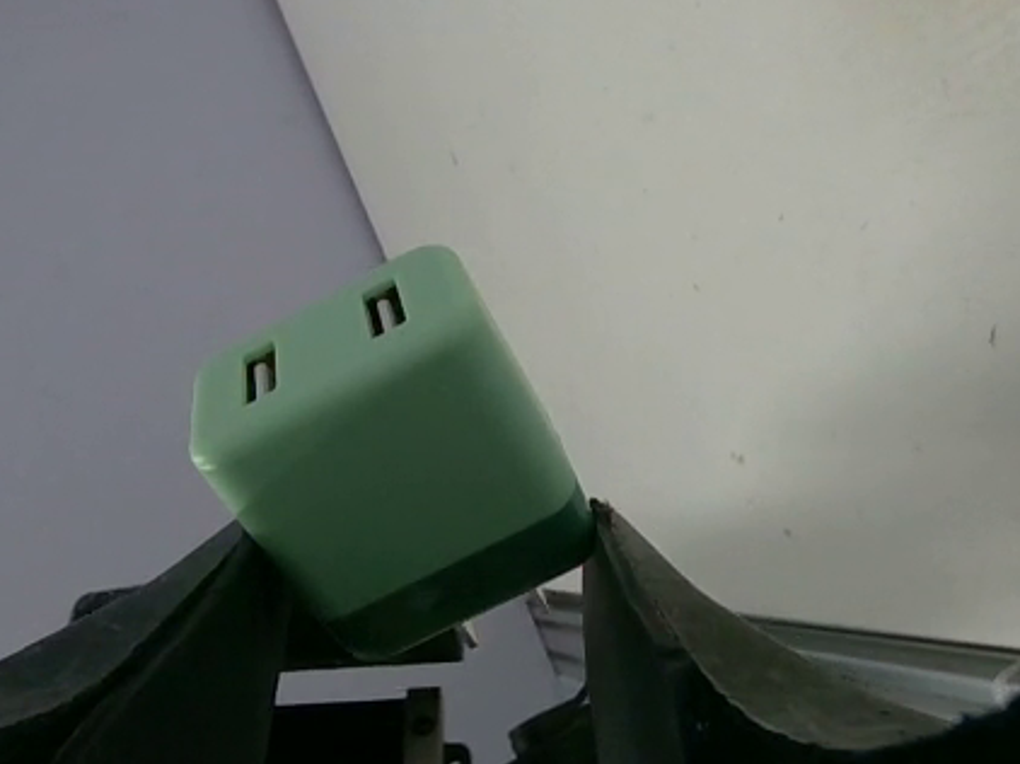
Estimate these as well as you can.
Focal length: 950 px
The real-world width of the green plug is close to 39 millimetres.
